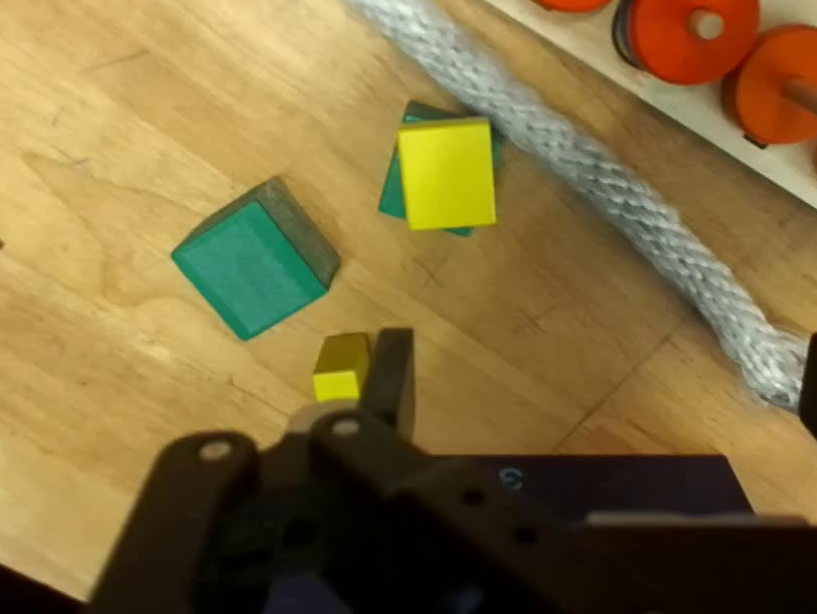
If the green block at (257, 259) must end up exactly halfway across the photo, which way does it travel, right or left?
=> right
With pixel x growing to the right, is the x of the green block at (257, 259) minus the x of the yellow block at (443, 147) negative or positive?
=> negative
